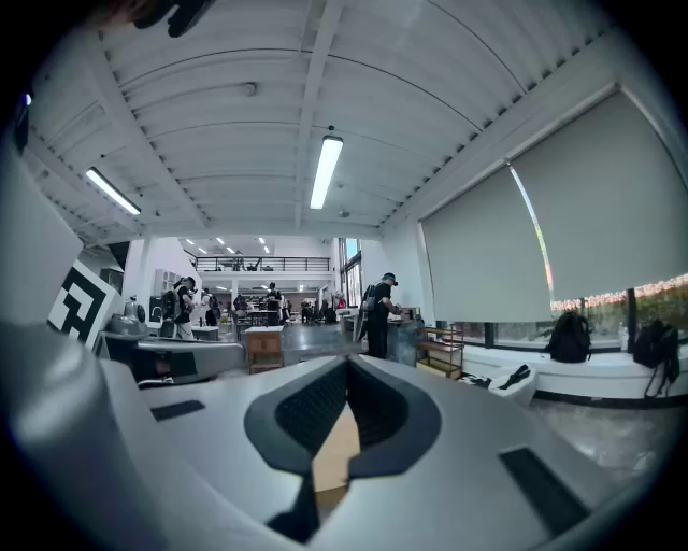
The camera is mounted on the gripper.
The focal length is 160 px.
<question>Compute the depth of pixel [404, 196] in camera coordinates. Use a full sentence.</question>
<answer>The camera sees pixel [404, 196] at a depth of 2.53m.</answer>
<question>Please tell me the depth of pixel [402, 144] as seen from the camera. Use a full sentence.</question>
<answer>From the viewpoint of this photo, pixel [402, 144] is 1.52m away.</answer>
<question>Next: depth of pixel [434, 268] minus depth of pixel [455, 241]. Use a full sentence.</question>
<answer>The camera's distance to pixel [434, 268] is greater than its distance to pixel [455, 241] by 0.40m.</answer>
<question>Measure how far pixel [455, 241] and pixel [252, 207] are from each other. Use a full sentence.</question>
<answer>Going straight from pixel [455, 241] to pixel [252, 207] covers 3.32m.</answer>
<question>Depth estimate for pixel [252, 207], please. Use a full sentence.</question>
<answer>The distance between the lens and pixel [252, 207] is 2.46m.</answer>
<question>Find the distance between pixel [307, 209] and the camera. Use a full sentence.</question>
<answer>Along the camera's viewing axis, pixel [307, 209] is 2.74m out.</answer>
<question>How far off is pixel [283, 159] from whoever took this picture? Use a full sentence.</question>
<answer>Pixel [283, 159] sits 1.63m from the camera.</answer>
